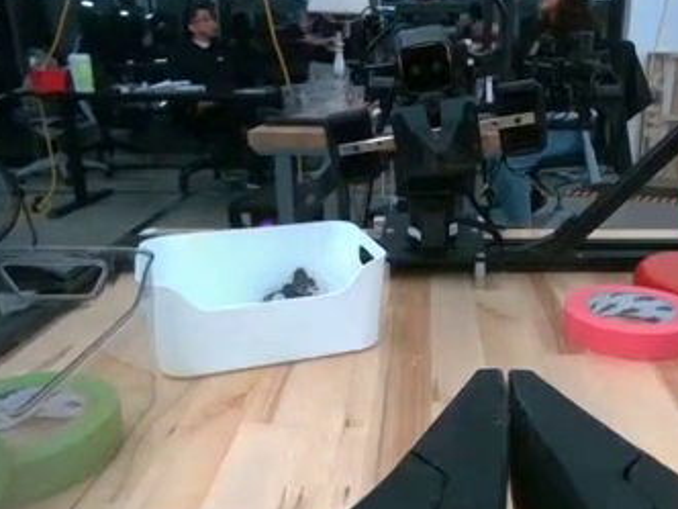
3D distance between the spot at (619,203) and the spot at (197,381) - 47.9cm.
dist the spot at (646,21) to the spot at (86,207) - 392.6cm.
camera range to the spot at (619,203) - 70.2cm.
